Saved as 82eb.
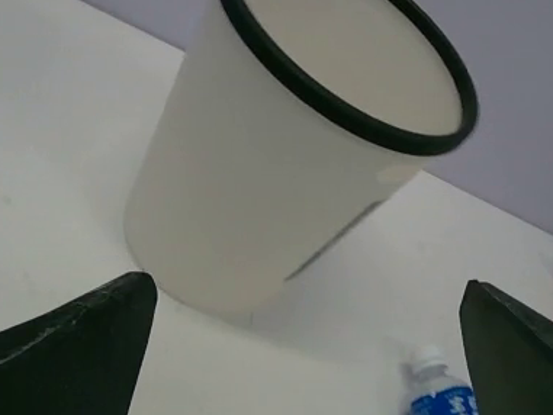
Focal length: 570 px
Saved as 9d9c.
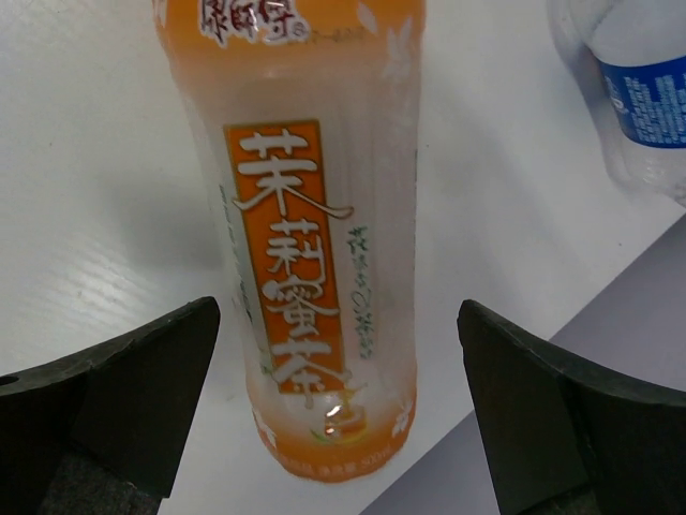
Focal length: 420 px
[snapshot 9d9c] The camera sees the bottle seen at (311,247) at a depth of 10.4 centimeters.
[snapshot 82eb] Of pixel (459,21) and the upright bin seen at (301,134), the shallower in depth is the upright bin seen at (301,134).
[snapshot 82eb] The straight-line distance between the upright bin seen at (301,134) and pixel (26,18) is 39.4 centimeters.
